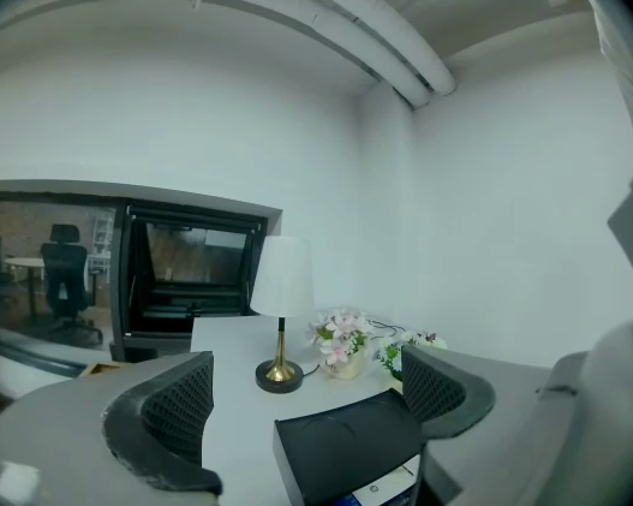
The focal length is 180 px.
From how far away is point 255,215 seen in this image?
3.668ft

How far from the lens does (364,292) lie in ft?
3.886

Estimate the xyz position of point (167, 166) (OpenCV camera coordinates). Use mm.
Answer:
(-704, -422, 657)

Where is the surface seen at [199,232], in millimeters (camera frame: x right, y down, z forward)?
(-923, -167, 1269)

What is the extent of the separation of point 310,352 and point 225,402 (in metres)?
0.337

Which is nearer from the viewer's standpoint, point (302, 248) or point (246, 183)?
point (302, 248)

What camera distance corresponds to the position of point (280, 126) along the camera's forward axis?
965 mm

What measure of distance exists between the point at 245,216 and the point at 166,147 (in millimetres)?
603

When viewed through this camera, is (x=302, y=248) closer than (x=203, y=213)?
Yes

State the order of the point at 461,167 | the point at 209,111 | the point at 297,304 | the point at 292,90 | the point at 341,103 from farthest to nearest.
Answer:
the point at 341,103
the point at 292,90
the point at 461,167
the point at 209,111
the point at 297,304

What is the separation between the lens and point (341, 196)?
120.9 cm

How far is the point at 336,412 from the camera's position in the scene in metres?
0.245

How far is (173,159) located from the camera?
67.0 centimetres

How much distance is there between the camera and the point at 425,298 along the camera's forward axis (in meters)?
1.038

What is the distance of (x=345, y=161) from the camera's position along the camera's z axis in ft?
4.022

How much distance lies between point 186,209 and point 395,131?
1423 millimetres

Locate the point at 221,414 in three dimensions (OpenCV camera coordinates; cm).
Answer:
(-18.3, 32.2, 25.7)

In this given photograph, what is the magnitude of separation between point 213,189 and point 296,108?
0.786 metres

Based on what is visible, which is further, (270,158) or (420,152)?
(420,152)

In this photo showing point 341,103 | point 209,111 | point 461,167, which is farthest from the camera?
point 341,103

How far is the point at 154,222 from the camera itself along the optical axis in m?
0.842

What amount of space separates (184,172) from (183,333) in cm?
98.2

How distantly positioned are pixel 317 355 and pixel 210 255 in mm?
1227
